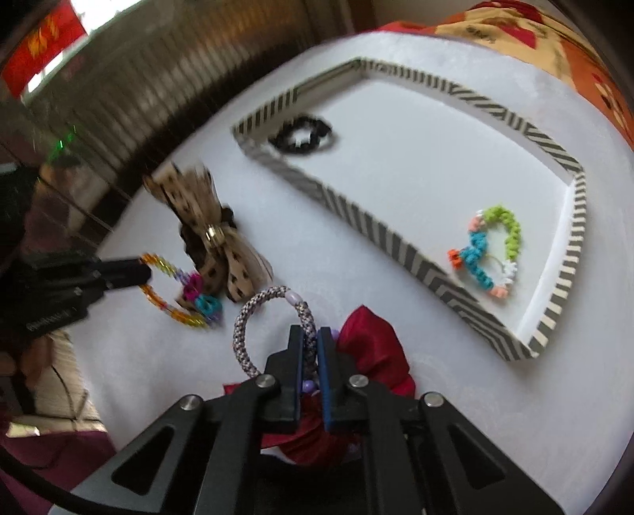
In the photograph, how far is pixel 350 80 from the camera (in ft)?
0.873

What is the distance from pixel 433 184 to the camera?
6.94 inches

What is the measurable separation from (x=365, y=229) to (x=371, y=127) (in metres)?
0.142

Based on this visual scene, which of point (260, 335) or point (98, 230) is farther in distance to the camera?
point (98, 230)

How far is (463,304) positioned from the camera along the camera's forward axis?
0.121 meters

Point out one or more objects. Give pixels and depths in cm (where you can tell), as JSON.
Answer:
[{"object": "striped tray", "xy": [396, 248], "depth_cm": 14.3}, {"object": "red scrunchie", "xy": [377, 341], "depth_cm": 10.8}, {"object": "black scrunchie", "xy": [301, 135], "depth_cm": 24.1}, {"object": "leopard-print bow", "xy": [214, 238], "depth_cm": 16.8}, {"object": "speckled rope bracelet", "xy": [258, 317]}, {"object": "colourful braided band", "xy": [491, 250]}]

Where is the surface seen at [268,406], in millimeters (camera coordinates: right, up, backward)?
(-12, -43, -68)

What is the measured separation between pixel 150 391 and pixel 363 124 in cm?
35.0

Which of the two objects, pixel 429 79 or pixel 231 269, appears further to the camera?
pixel 429 79

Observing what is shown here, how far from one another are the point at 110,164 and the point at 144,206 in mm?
166

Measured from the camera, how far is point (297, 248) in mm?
188

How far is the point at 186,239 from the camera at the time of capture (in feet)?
0.602

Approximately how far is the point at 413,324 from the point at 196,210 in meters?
0.177

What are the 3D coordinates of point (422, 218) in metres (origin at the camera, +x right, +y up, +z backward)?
(0.090, 0.040, -0.168)

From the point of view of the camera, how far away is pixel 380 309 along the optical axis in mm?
154

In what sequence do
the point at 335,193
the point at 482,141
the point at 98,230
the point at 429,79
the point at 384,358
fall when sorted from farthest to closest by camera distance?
the point at 98,230, the point at 429,79, the point at 482,141, the point at 335,193, the point at 384,358

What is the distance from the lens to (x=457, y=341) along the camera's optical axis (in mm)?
131

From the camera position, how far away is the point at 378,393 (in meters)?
0.067
